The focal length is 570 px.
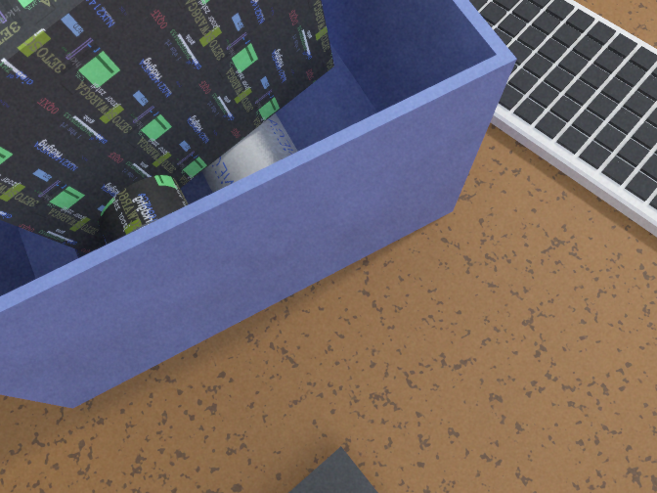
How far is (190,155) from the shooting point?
338mm

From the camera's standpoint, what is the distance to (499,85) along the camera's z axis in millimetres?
277

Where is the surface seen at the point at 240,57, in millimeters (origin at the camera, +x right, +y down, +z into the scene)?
(-46, -99, 295)

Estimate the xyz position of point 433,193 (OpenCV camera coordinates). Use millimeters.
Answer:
(67, -34, 365)

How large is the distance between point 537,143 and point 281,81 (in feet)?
0.664

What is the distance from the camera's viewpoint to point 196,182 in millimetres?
433

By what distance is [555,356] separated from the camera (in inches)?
15.03

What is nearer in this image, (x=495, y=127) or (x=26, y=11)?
(x=26, y=11)

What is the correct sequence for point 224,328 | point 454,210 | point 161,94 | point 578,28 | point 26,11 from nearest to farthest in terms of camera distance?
point 26,11 < point 161,94 < point 224,328 < point 454,210 < point 578,28

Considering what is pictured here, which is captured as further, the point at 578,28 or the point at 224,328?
the point at 578,28

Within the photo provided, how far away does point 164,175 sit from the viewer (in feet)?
1.106

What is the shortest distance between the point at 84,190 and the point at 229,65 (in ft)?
0.331

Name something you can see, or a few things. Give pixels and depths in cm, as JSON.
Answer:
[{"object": "keyboard", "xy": [628, 125], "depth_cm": 42.2}]

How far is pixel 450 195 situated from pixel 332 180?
13.6 cm

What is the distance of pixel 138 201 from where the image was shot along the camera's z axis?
31.7cm

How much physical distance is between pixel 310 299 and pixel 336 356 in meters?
0.044

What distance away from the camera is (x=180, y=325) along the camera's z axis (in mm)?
344

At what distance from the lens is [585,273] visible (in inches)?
15.79
